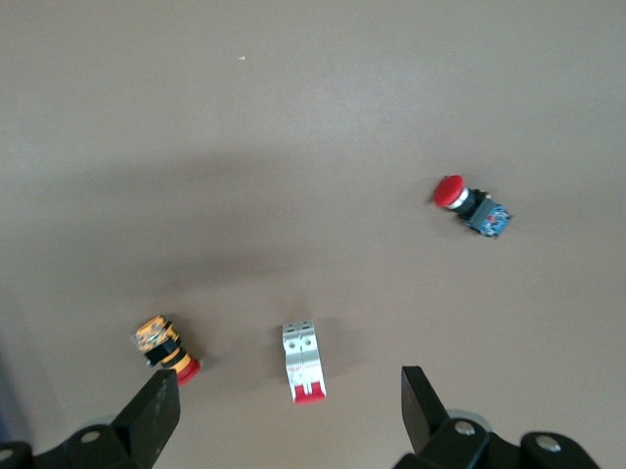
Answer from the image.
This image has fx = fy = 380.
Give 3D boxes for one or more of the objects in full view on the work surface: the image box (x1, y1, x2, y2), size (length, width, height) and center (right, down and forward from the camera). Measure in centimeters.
white circuit breaker: [283, 320, 326, 405]; [6.6, 3.5, 6.7]; [-1.0, 13.4, 41.6] cm
red emergency stop button: [433, 175, 468, 208]; [3.5, 2.2, 3.3]; [14.5, -4.5, 40.1] cm

